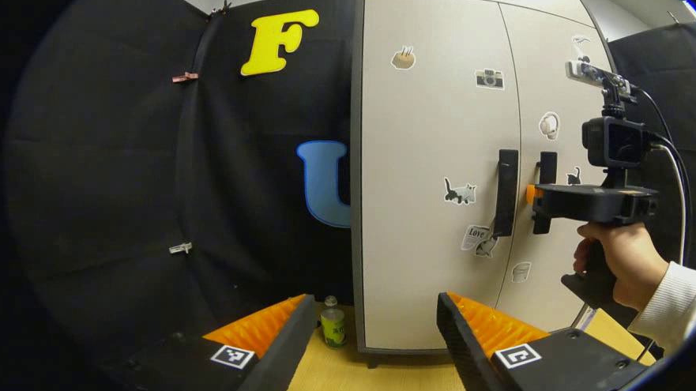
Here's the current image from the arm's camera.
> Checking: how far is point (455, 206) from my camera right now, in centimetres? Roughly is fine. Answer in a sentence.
Looking through the camera, point (455, 206) is about 37 centimetres away.
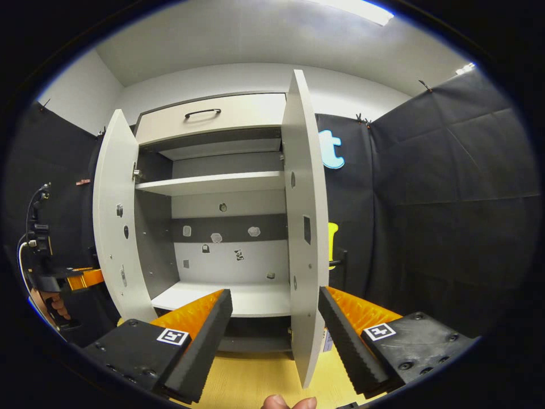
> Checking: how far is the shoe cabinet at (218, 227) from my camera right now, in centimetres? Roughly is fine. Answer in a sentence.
Looking through the camera, the shoe cabinet at (218, 227) is about 73 centimetres away.
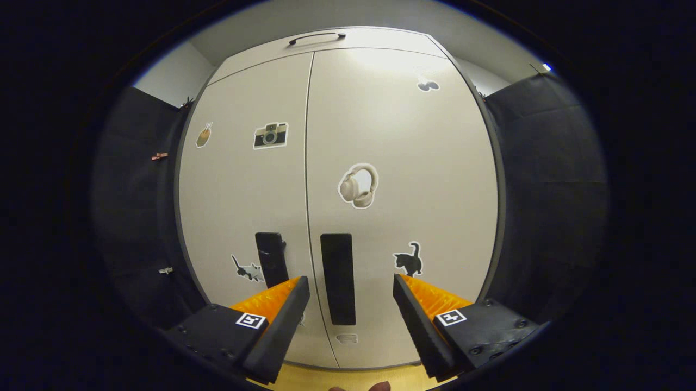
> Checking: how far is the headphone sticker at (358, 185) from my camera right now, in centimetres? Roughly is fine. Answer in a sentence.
Looking through the camera, the headphone sticker at (358, 185) is about 19 centimetres away.
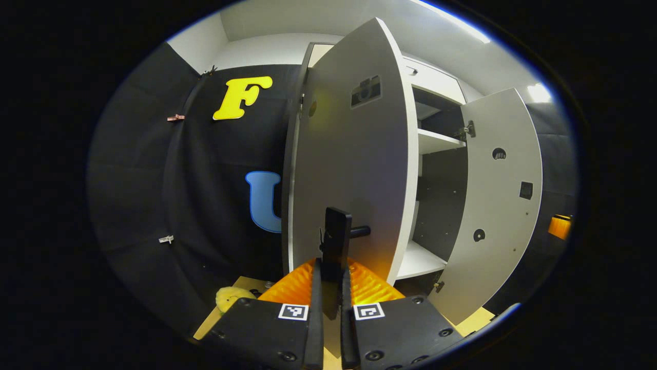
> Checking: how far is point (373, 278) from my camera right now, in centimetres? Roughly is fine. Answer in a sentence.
Looking through the camera, point (373, 278) is about 9 centimetres away.
